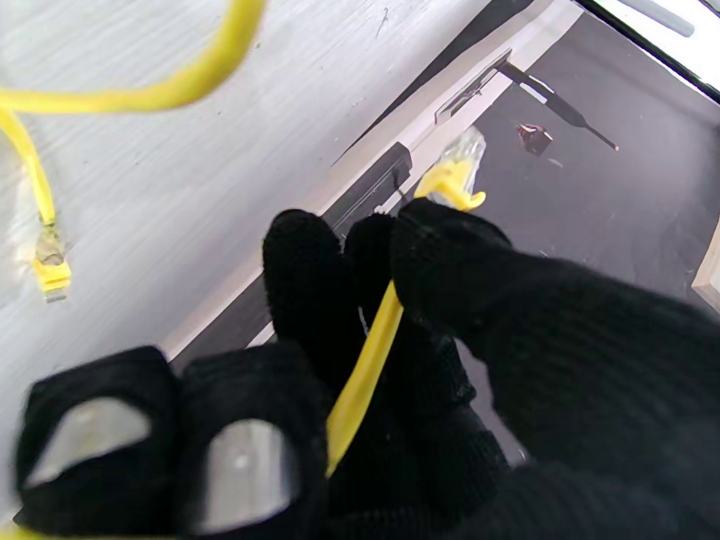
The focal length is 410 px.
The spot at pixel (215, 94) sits 22.2 cm from the camera.
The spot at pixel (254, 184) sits 35.6 cm from the camera.
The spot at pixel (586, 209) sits 62.9 cm from the camera.
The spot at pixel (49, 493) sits 6.8 cm from the camera.
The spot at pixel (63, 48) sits 13.7 cm from the camera.
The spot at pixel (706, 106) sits 80.5 cm from the camera.
